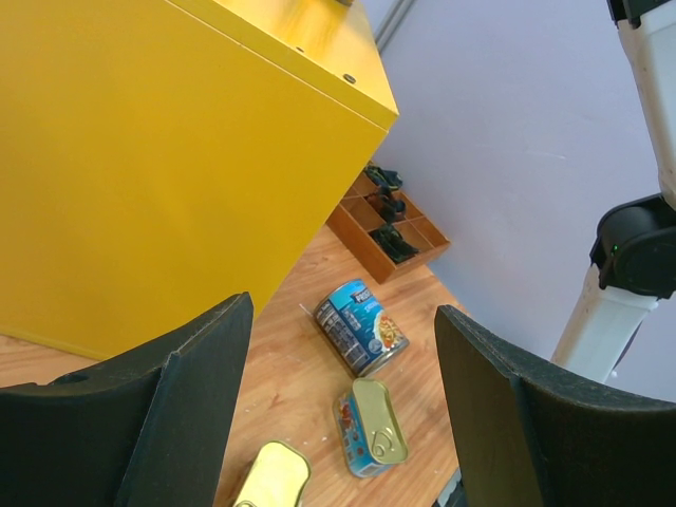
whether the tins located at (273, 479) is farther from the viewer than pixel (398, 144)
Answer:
nope
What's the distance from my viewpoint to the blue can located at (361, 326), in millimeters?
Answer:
Close to 532 mm.
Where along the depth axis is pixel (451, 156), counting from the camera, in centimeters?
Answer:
The depth is 89.9 cm.
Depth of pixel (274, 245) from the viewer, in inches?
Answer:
Roughly 12.2 in.
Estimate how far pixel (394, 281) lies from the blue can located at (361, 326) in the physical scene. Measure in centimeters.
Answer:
Estimated: 26.6 cm.
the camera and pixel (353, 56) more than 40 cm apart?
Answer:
nope
